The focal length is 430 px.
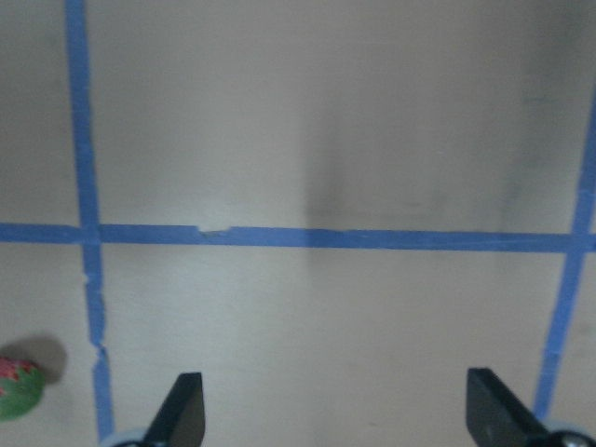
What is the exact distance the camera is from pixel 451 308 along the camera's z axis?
226mm

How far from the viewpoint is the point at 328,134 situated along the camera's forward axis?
20.4 centimetres

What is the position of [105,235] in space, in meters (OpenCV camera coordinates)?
(-0.097, 0.005, 0.216)

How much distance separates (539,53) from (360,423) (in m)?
0.210

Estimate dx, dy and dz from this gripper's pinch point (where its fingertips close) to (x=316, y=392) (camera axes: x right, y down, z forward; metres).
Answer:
(-0.003, 0.035, 0.079)

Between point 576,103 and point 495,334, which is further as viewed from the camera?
point 495,334

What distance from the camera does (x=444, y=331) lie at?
0.229 meters

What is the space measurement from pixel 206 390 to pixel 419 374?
0.386ft

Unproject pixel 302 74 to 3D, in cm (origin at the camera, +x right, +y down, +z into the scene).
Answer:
(0.1, -6.9, 19.7)

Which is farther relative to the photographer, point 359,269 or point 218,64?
point 359,269

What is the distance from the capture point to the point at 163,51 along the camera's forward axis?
0.640 feet

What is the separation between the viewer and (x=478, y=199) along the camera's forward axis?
0.212 metres

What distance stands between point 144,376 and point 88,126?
5.31 inches

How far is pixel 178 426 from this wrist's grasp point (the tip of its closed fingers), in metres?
0.063

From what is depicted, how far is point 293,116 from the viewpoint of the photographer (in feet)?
0.663

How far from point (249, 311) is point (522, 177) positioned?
0.499 ft

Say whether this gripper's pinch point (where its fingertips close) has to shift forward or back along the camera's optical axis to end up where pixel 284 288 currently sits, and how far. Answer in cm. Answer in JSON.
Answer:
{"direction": "forward", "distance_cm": 6.3}

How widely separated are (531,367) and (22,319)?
10.82 inches

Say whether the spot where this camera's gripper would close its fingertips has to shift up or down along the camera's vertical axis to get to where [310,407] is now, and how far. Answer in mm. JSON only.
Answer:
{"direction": "down", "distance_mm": 44}

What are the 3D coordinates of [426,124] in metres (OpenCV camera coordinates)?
(0.059, -0.047, 0.203)

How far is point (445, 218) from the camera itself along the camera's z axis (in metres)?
0.214

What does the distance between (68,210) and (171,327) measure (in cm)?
7.9

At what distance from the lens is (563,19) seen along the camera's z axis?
7.51 inches

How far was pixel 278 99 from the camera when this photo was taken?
200mm

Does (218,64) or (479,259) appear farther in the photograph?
(479,259)
